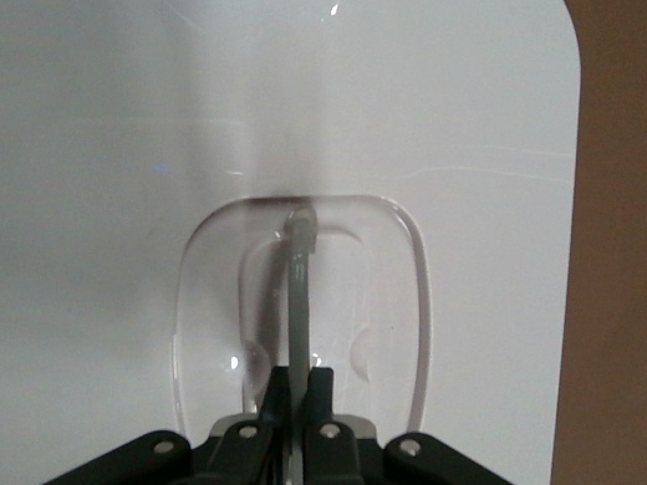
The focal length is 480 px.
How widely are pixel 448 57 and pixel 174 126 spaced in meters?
0.11

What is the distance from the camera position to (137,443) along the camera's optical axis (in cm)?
11.4

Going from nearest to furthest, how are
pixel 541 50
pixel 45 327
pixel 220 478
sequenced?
pixel 220 478 < pixel 45 327 < pixel 541 50

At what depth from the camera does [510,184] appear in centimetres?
20.6

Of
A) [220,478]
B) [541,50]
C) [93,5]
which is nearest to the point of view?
[220,478]

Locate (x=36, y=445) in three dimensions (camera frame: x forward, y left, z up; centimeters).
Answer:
(18.0, 10.6, -7.5)

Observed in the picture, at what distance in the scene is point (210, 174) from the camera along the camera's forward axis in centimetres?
17.6

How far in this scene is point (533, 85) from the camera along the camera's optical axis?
196 millimetres

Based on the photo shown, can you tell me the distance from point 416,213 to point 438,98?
47mm

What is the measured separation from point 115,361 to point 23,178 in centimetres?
7.3

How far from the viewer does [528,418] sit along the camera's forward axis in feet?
0.78

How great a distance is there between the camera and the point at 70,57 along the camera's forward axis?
154 millimetres

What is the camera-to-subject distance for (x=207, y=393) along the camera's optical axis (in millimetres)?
191

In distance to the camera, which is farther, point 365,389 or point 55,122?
point 365,389

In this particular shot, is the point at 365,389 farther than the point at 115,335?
Yes

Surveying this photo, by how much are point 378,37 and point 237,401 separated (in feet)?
0.50

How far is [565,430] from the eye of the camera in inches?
16.81

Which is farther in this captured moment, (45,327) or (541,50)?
(541,50)

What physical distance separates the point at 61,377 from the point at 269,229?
93 millimetres

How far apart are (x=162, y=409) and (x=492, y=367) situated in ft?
0.48

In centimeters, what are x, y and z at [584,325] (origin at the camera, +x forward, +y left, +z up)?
(41.2, -22.5, -7.1)

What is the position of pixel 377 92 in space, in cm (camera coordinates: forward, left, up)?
(18.5, -2.1, 5.8)

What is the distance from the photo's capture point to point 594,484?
448mm
